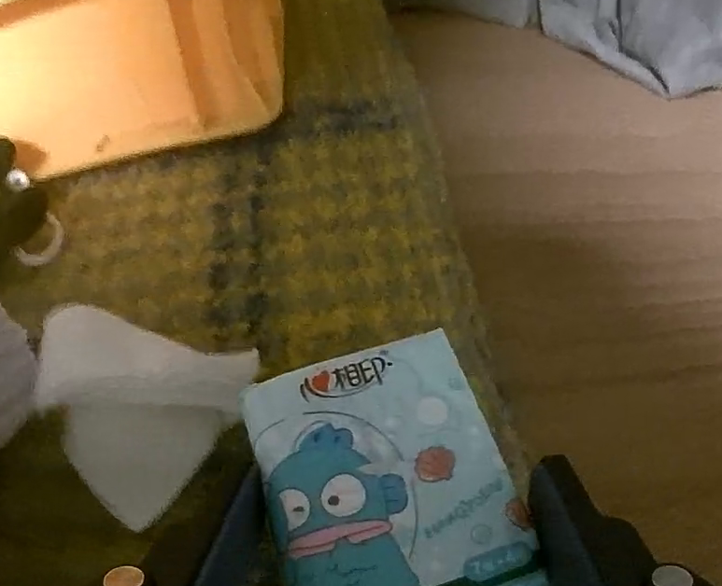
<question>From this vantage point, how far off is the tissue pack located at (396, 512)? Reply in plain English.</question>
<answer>The tissue pack located at (396, 512) has a depth from the camera of 103 mm.</answer>
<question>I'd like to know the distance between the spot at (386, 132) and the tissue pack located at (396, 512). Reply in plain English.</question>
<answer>In the real scene, the spot at (386, 132) and the tissue pack located at (396, 512) are separated by 213 mm, point to point.</answer>
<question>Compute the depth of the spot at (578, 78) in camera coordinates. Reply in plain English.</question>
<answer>The spot at (578, 78) appears at a camera distance of 323 mm.</answer>
